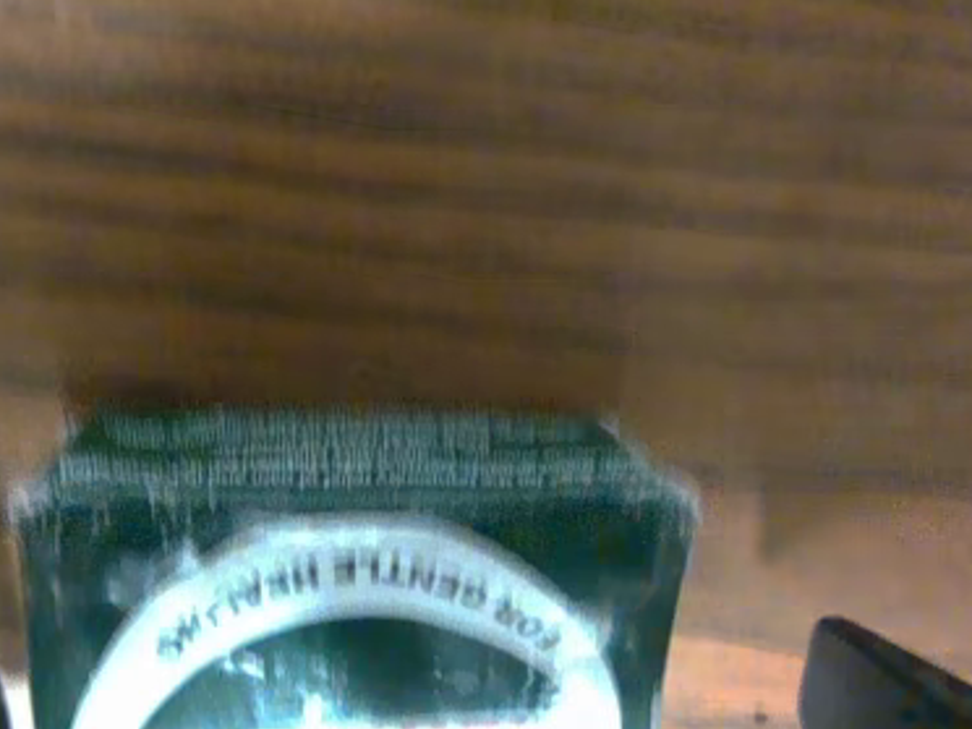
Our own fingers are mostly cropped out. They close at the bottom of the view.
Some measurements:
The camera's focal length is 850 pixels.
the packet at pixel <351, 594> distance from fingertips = 1.8 cm.
